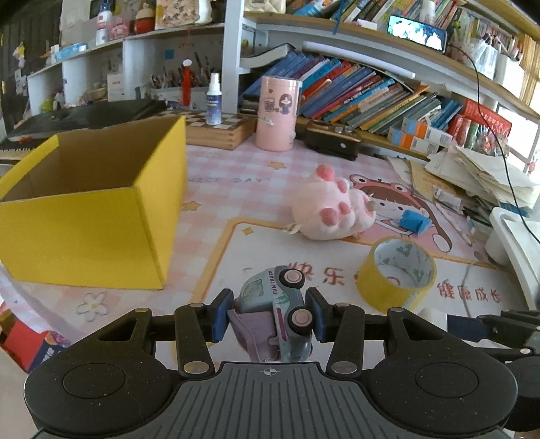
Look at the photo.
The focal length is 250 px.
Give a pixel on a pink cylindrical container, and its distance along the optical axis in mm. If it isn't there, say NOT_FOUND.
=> x=277, y=113, 470 mm
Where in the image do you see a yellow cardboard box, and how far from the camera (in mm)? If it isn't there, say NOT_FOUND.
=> x=91, y=209, 159 mm
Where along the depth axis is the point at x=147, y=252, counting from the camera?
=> 197 mm
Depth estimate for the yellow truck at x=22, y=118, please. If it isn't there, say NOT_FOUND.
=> NOT_FOUND
